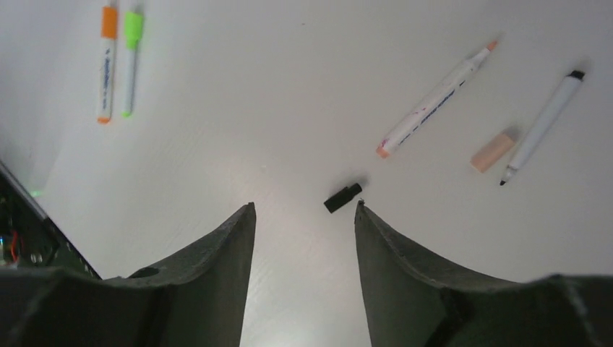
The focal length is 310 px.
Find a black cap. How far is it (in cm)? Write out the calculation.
Position in the image: (343, 196)
Edges: (326, 208), (359, 186)
Size in the image = √((359 − 326)² + (208 − 186)²) = 40 px
Physical size ≈ 3.4 cm
Depth = focal length × physical size ÷ size in the image = 310 × 3.4 ÷ 40 = 26.4 cm
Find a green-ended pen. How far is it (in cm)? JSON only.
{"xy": [133, 25], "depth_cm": 30.8}
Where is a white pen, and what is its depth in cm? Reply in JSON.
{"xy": [571, 82], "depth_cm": 20.4}
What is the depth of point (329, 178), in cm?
27.7
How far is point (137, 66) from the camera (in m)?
0.33
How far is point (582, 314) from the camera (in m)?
0.03
